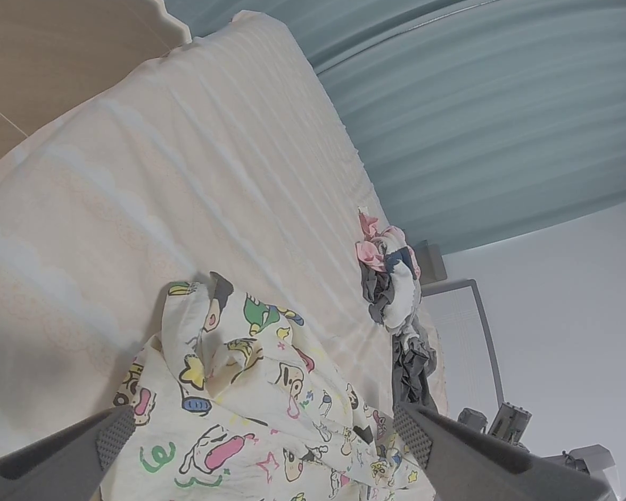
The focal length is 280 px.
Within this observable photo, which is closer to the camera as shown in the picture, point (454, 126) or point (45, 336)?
point (45, 336)

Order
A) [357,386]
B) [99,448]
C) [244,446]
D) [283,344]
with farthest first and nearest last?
[357,386] > [283,344] > [244,446] > [99,448]

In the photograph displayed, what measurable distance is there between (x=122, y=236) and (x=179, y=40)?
1.39 meters

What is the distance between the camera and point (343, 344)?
438 millimetres

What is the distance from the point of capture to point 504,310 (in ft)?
5.77

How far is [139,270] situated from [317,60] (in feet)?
4.55

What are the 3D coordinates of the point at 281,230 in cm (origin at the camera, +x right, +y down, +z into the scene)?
(-4.2, -2.7, 36.6)

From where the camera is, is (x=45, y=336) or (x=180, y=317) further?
(x=180, y=317)

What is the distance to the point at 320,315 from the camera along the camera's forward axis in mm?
401

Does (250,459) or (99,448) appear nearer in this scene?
(99,448)

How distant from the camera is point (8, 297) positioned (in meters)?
0.08

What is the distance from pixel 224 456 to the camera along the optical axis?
138mm

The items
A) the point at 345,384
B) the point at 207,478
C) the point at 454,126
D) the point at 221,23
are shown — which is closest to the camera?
the point at 207,478

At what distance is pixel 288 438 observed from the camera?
194mm

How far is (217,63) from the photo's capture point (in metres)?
0.36

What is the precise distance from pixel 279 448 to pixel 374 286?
1.658ft

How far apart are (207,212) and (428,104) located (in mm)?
1497

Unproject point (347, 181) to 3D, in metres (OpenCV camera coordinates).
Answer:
(0.110, -0.214, 0.858)

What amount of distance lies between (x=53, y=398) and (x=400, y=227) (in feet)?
7.10

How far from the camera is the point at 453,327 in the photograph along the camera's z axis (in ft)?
6.02

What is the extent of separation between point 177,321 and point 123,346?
37mm

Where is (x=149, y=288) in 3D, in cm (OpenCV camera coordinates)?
(-10.9, 2.5, 16.4)

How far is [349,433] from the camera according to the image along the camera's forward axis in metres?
0.31
